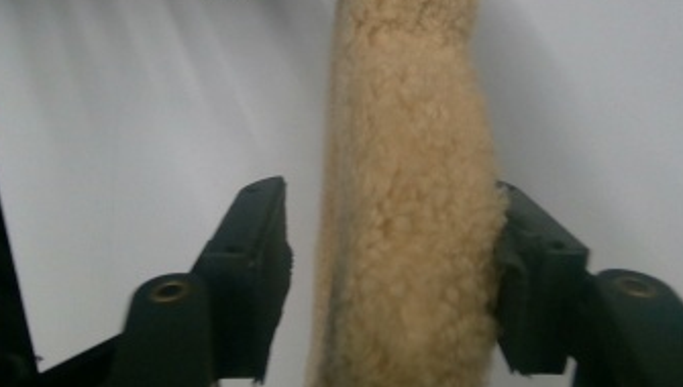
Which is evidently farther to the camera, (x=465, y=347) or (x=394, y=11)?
(x=394, y=11)

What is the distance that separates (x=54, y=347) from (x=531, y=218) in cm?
22.1

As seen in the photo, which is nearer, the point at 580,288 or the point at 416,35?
the point at 580,288

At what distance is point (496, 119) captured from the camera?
215 millimetres

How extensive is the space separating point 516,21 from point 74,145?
9.38 inches

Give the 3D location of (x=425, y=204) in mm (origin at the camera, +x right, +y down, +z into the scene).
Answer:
(16, 2, 86)

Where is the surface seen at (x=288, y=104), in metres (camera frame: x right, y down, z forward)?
(-0.027, -0.045, 0.224)

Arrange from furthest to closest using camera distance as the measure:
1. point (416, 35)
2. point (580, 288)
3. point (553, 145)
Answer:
point (553, 145) > point (416, 35) > point (580, 288)

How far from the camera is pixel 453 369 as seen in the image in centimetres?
8.0

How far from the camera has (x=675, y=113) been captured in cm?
20.8

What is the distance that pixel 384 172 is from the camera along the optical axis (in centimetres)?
8.8

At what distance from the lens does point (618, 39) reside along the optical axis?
0.218 meters

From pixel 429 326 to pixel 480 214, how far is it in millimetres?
24

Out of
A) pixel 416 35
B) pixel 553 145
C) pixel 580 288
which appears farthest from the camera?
pixel 553 145

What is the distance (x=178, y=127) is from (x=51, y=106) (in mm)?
74

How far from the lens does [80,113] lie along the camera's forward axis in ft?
0.766

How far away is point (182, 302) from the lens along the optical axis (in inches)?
2.61

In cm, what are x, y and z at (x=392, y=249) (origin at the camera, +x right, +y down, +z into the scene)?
(1.0, 1.0, 8.4)

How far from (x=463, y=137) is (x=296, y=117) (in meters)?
0.141

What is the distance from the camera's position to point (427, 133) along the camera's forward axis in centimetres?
9.2

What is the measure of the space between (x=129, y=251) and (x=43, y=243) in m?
0.046

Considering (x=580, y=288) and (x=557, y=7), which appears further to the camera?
(x=557, y=7)

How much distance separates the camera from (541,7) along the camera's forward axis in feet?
0.737
